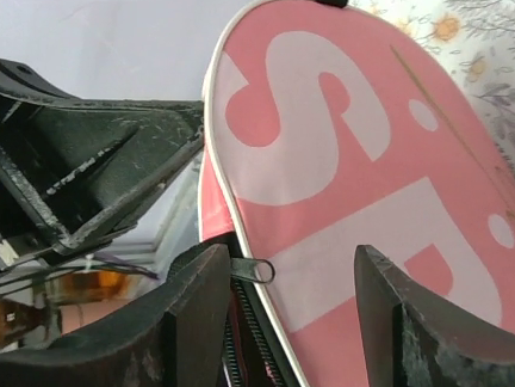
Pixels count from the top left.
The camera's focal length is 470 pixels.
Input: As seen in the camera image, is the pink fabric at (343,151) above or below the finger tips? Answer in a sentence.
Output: In the camera image, the pink fabric at (343,151) is above the finger tips.
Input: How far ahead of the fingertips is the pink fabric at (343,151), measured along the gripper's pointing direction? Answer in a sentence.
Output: To be level with the pink fabric at (343,151), the gripper must still advance 2.7 inches.
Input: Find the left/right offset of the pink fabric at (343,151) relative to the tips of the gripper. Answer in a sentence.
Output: In the left-right direction, the pink fabric at (343,151) is displaced from the claw by 1.0 inches right.
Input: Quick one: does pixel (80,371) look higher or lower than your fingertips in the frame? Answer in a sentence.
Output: Pixel (80,371) is lower in the frame.
